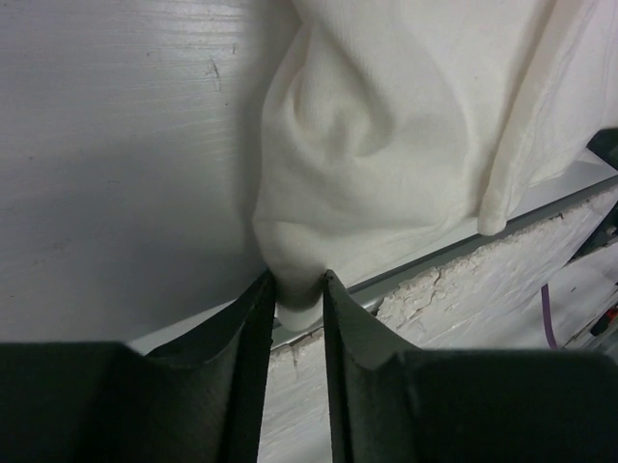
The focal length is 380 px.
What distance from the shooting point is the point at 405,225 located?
14.4 centimetres

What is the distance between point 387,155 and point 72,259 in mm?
93

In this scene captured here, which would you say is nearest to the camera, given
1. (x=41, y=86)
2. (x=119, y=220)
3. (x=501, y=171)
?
(x=41, y=86)

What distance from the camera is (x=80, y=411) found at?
0.104ft

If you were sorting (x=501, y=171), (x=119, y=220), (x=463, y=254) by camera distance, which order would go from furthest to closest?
(x=463, y=254), (x=501, y=171), (x=119, y=220)

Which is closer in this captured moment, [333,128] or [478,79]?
[333,128]

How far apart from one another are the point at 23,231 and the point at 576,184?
32.1 centimetres

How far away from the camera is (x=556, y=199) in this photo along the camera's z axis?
269mm

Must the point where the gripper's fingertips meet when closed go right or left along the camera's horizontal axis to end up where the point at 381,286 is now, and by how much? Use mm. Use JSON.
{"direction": "right", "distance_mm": 44}

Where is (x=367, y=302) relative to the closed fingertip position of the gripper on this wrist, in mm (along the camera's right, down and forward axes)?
(35, 11, 48)

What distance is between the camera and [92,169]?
0.087 m

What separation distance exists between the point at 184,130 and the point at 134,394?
69 mm

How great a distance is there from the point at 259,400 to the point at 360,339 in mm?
47

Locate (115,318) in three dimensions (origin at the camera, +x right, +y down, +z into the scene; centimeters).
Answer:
(-6.4, 2.7, 11.9)

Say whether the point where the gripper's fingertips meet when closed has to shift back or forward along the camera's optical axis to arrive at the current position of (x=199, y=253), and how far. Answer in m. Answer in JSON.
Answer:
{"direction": "back", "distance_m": 0.027}

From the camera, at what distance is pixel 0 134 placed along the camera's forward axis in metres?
0.074

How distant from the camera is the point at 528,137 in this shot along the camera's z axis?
0.147 metres

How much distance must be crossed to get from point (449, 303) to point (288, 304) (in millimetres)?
151

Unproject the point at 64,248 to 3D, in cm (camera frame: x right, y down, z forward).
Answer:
(-6.4, 0.4, 9.5)

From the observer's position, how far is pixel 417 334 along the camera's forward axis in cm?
26.0

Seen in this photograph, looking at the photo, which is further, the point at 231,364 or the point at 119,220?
the point at 119,220

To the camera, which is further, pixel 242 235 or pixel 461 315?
pixel 461 315

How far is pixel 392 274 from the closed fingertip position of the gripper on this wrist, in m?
0.080

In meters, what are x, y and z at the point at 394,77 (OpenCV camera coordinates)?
(0.020, -0.040, 0.096)

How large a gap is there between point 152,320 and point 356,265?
8.0 centimetres

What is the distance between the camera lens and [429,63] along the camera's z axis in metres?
0.104

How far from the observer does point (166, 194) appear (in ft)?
0.332
